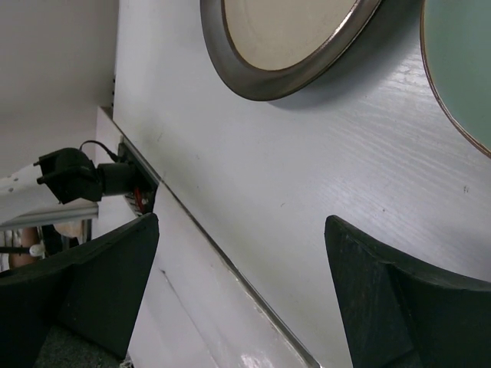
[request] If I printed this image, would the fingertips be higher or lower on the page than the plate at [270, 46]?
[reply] lower
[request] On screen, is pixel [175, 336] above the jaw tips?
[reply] no
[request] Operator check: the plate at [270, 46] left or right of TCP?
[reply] right
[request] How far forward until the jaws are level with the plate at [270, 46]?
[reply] 0.187 metres
